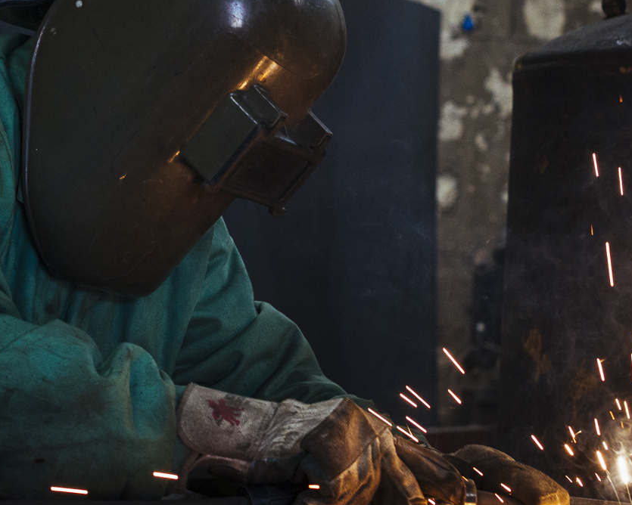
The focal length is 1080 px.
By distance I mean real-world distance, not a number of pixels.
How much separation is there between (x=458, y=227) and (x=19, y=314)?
360 cm

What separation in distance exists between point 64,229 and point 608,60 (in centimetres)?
151

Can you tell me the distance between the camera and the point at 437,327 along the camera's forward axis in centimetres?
502

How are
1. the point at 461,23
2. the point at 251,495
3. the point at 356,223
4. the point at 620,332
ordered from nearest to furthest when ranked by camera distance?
the point at 251,495
the point at 620,332
the point at 356,223
the point at 461,23

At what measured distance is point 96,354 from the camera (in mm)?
1552

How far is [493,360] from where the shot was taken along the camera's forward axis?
192 inches

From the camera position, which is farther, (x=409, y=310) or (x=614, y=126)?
(x=409, y=310)

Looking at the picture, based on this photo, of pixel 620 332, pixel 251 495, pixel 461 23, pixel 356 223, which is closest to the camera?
pixel 251 495

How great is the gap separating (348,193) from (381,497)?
2377 mm

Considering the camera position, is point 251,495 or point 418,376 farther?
point 418,376

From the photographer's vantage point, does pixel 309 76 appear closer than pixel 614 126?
Yes

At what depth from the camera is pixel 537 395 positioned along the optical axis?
2.69 metres

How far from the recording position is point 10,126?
167 centimetres

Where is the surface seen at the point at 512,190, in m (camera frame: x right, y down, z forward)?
(0.50, -0.16, 2.80)

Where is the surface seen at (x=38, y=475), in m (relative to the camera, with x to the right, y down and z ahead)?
(-0.38, 0.31, 1.47)

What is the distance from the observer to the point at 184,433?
1577mm

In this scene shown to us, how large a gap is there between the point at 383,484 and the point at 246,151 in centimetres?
52

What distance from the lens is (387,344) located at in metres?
4.00

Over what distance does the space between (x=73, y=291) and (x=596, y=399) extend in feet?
4.47

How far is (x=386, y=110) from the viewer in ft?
13.4

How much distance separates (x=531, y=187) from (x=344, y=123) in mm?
1235

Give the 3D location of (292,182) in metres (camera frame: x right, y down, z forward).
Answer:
(-0.04, -0.11, 1.72)

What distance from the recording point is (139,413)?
153cm
